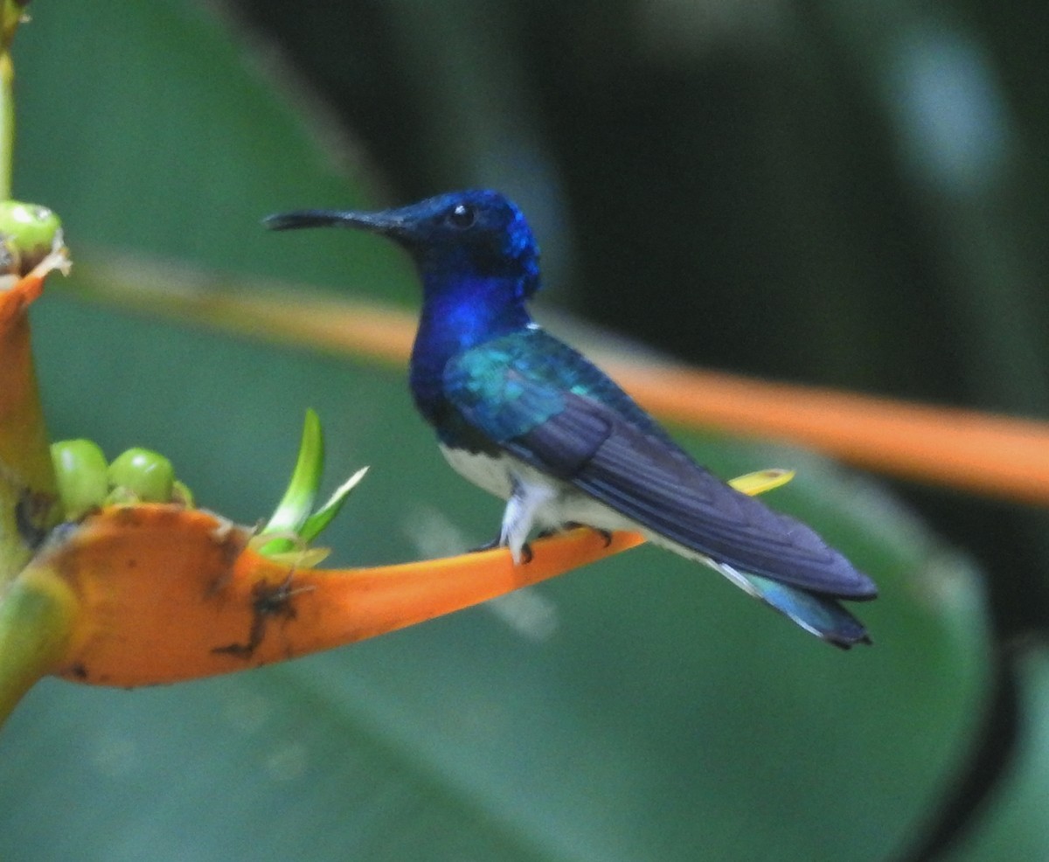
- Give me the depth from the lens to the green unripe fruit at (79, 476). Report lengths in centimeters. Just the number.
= 24.3
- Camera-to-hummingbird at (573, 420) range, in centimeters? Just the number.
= 30.0
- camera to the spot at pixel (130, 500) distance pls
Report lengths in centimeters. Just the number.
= 24.6
